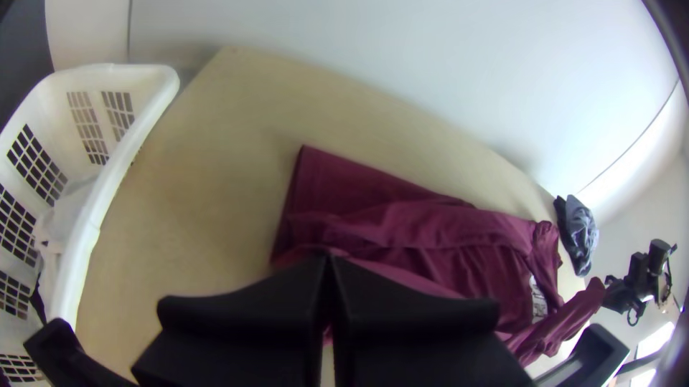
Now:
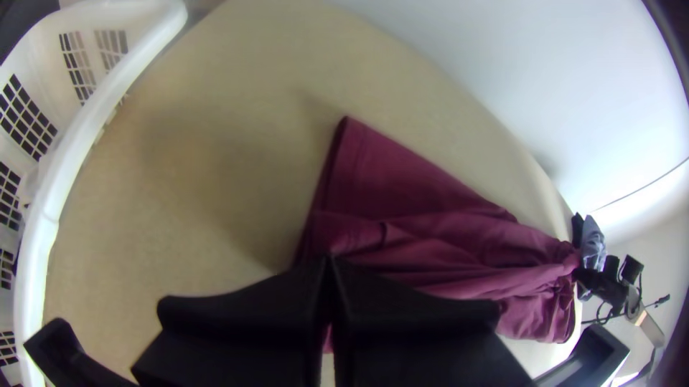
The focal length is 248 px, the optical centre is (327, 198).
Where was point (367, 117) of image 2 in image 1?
[323, 144]
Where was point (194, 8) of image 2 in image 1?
[183, 69]
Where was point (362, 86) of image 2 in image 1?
[317, 121]
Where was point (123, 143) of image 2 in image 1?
[143, 177]
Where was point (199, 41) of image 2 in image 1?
[190, 100]
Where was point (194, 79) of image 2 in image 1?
[191, 129]
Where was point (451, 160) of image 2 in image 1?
[401, 167]
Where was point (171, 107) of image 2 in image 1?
[177, 150]
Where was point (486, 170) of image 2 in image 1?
[440, 171]
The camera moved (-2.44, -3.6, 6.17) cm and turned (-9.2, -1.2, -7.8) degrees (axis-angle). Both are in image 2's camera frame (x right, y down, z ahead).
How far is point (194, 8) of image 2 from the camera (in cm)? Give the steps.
In image 1: (183, 69)
Lens distortion: too large to triangulate
Depth ≈ 18.7 cm
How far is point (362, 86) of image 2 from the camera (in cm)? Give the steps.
In image 1: (317, 121)
Lens distortion: too large to triangulate
Depth ≈ 23.4 cm
